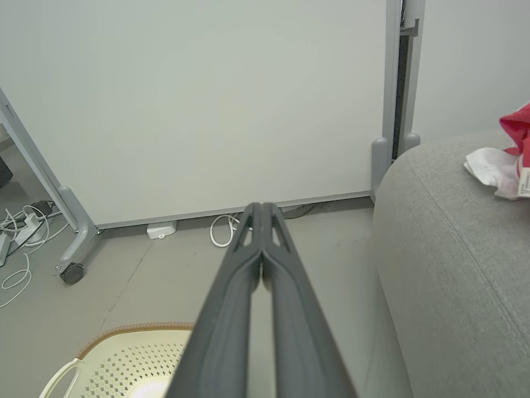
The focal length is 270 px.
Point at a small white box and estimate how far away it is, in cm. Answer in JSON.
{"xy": [159, 230], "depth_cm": 91.5}
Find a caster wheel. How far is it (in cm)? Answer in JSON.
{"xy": [73, 272], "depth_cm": 80.9}
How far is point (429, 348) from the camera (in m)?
0.279
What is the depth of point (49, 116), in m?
0.707
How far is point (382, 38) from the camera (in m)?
0.567
